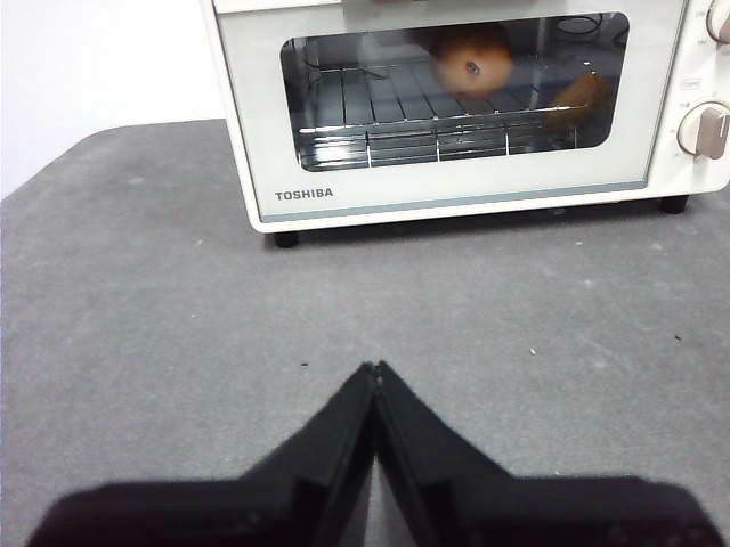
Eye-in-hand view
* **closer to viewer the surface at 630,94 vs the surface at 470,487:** The surface at 470,487
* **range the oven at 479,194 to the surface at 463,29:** 4.5 inches
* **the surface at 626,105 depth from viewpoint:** 14.0 inches
